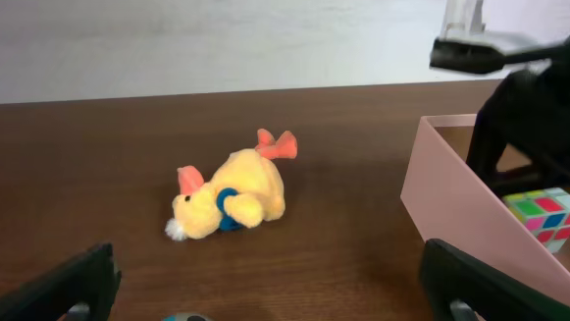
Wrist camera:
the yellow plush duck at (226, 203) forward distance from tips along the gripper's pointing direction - 17 centimetres
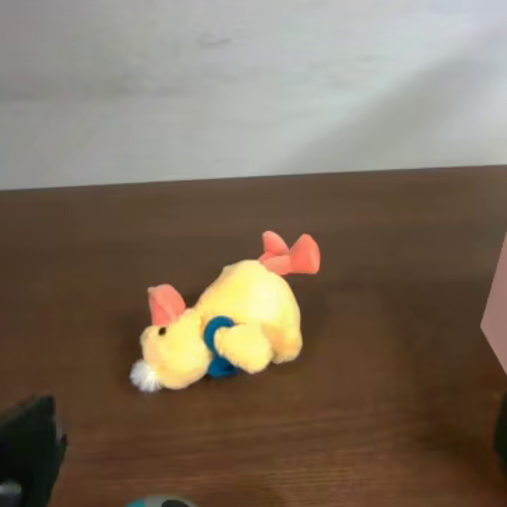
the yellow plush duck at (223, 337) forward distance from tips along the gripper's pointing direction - 17 centimetres
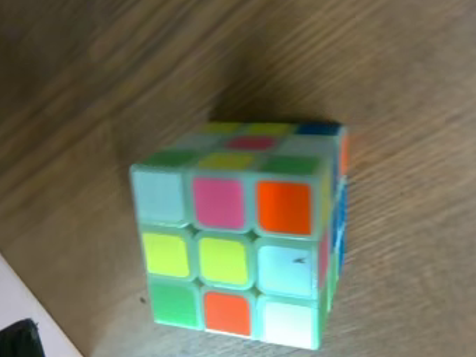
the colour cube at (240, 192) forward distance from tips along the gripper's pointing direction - 4 centimetres
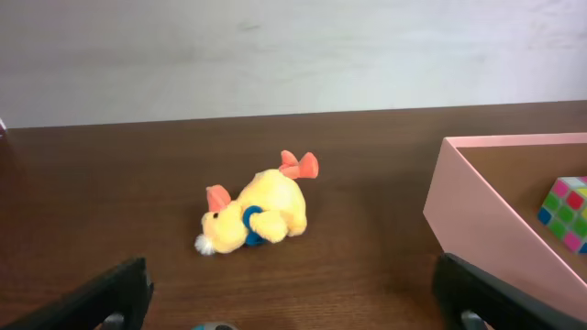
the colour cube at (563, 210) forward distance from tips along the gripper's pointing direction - 19 centimetres
